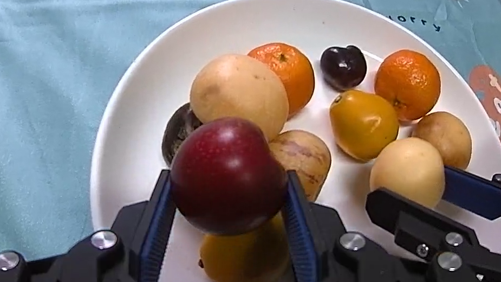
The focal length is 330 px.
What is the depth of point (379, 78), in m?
0.200
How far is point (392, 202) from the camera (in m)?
0.121
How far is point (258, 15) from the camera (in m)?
0.222
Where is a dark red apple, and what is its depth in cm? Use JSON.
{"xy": [228, 180], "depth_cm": 9.8}
